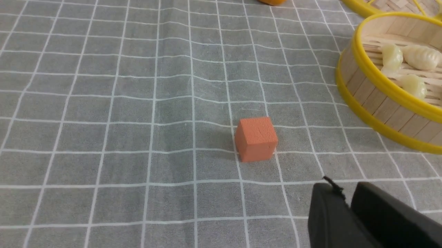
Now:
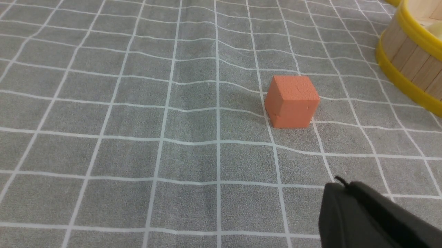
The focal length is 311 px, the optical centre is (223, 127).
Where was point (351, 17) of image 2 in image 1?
[316, 33]
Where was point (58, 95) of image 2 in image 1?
[57, 149]
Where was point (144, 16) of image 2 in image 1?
[125, 52]
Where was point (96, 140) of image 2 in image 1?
[93, 189]
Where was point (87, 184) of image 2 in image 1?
[90, 231]
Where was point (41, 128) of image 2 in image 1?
[47, 183]
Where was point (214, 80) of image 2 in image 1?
[191, 120]
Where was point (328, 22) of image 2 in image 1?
[295, 41]
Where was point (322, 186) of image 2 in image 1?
[278, 216]
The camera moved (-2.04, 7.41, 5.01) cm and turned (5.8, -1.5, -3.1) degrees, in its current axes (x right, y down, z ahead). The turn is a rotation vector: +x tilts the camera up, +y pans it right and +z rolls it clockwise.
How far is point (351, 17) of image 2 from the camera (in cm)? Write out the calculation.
Same point in image 1: (316, 33)
Lens distortion: small
Without the rotation = (316, 33) rotated by (-5.8, 1.5, 3.1) degrees = (327, 71)
Shift in y = 71 - 17 = 54 px
Pixels from centre = 71 - 127 = -56 px
Depth = (focal length * move down - pixels from centre * move ahead) / shift = (311 * 7.41 - (-56) * 5.01) / 54 = (2304.51 - (-280.56)) / 54 = 2585.07 / 54 = 47.9 cm
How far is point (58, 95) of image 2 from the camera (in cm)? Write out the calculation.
Same point in image 1: (57, 149)
Lens distortion: small
Without the rotation = (57, 149) rotated by (-5.8, 1.5, 3.1) degrees = (64, 172)
Shift in y = 172 - 95 = 77 px
Pixels from centre = 172 - 127 = 45 px
Depth = (focal length * move down - pixels from centre * move ahead) / shift = (311 * 7.41 - 45 * 5.01) / 77 = (2304.51 - 225.45) / 77 = 2079.06 / 77 = 27.0 cm
